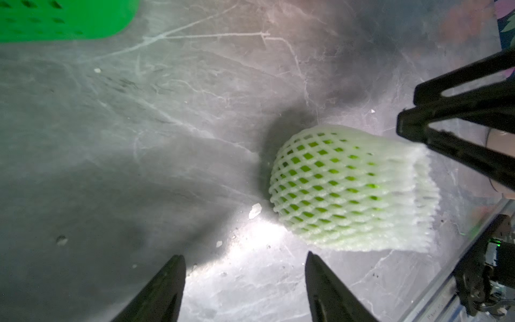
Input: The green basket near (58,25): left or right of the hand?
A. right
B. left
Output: B
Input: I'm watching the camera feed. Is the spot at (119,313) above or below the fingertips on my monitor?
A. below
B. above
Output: A
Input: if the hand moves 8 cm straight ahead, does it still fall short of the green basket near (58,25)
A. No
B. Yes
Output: A
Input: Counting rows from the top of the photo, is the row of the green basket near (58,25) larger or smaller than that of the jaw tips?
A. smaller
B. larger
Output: A
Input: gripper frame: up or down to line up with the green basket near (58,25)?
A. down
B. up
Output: B
